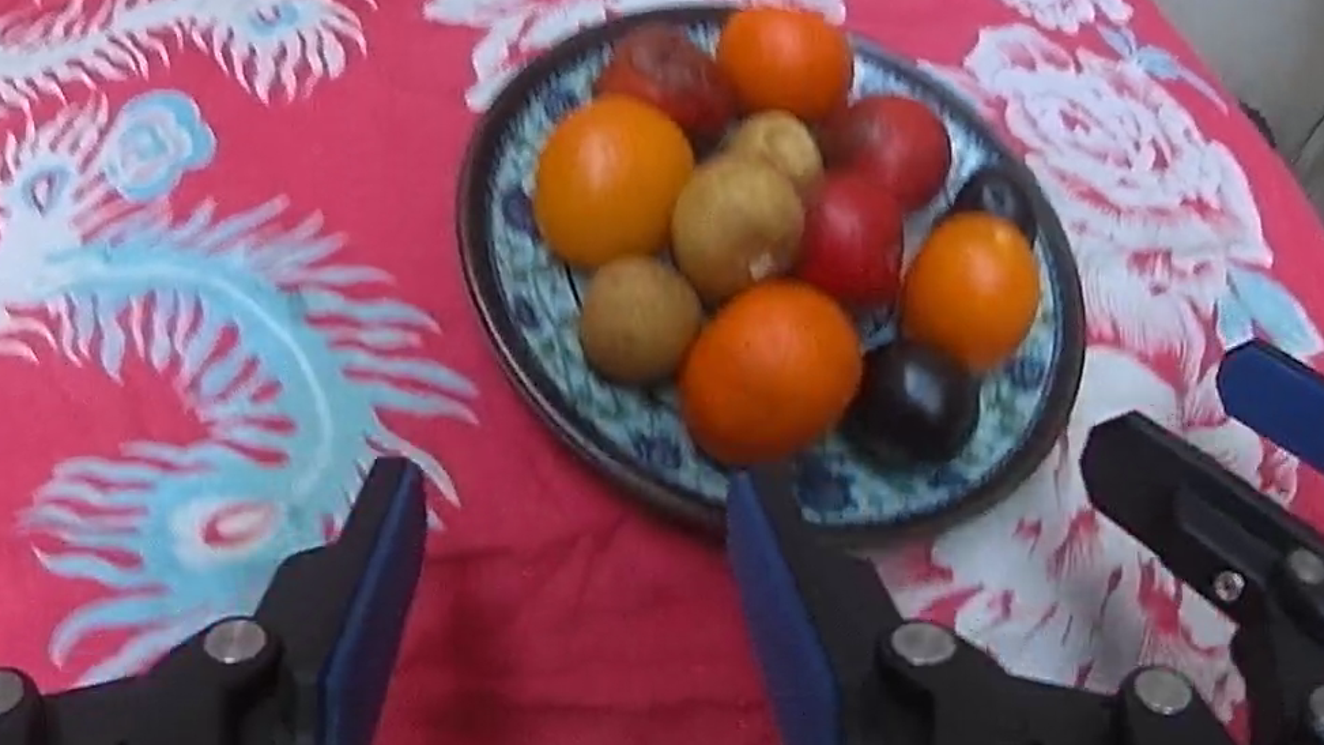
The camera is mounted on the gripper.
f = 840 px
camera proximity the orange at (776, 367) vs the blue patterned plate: orange
